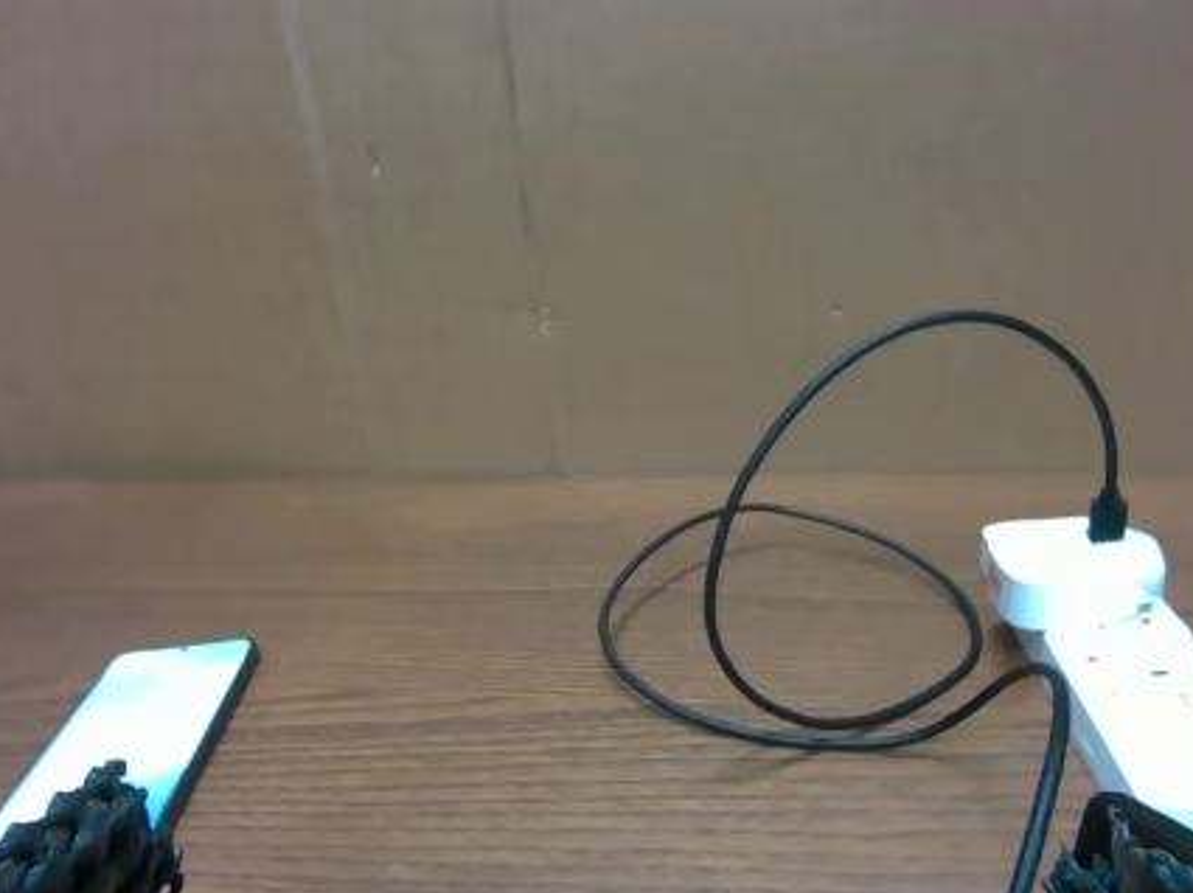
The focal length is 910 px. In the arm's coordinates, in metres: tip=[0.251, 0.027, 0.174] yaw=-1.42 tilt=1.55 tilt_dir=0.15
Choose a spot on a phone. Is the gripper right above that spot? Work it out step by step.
Phone: pixel (150, 717)
Where the gripper would land: below the image
Error right in the image ≈ -0.240 m
Error up in the image ≈ 0.262 m
Image right, in the arm's axes = (cos(yaw), sin(yaw)) = (cos(-1.42), sin(-1.42)) = (0.150, -0.989)
Image up, in the arm's axes = (-sin(yaw), cos(yaw)) = (0.989, 0.150)
Move = error right × image right + error up × image up = -0.240 × (0.150, -0.989) + 0.262 × (0.989, 0.150) = (0.223, 0.277) m
New position = tip + move = (0.251, 0.027) + (0.223, 0.277) = (0.474, 0.304) m
Length of the move = √(0.223² + 0.277²) = 0.356 m
Lined up (within 0.02 m)? 0.356 ≥ 0.02, so no
